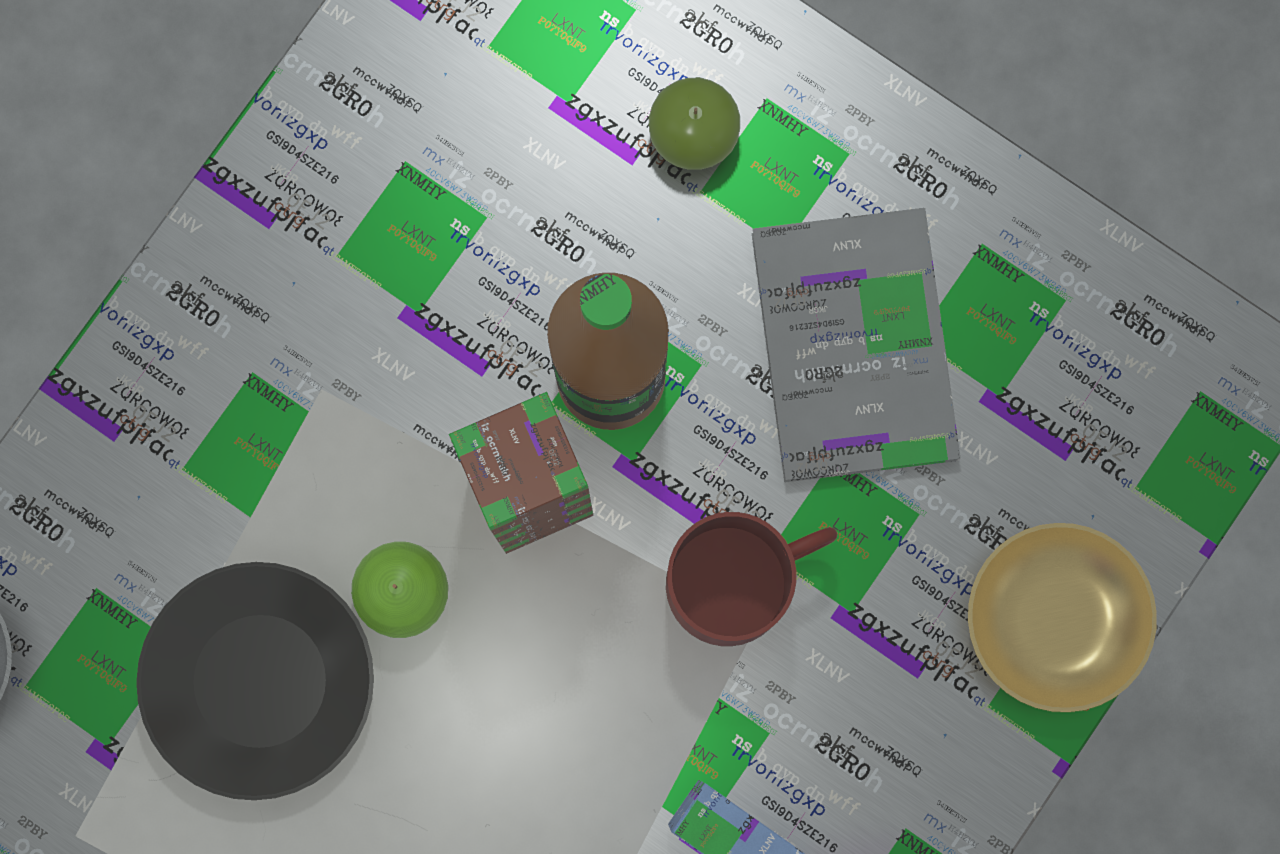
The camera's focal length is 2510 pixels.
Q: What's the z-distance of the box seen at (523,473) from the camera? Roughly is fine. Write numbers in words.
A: One hundred fifty-four centimetres.
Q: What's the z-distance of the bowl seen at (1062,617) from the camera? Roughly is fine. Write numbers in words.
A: One hundred seventy-three centimetres.
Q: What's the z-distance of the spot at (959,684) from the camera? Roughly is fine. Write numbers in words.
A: One hundred seventy-three centimetres.
